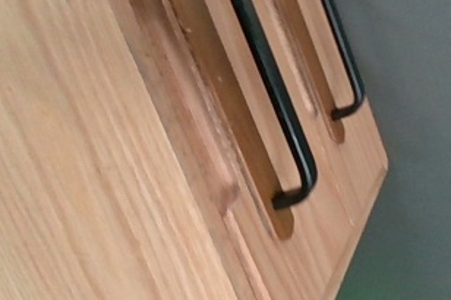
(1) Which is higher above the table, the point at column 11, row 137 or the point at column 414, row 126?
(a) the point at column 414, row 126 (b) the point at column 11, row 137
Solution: b
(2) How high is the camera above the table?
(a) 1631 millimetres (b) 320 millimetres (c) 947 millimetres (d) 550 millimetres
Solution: d
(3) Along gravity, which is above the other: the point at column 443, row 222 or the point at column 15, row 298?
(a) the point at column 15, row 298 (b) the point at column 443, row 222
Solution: a
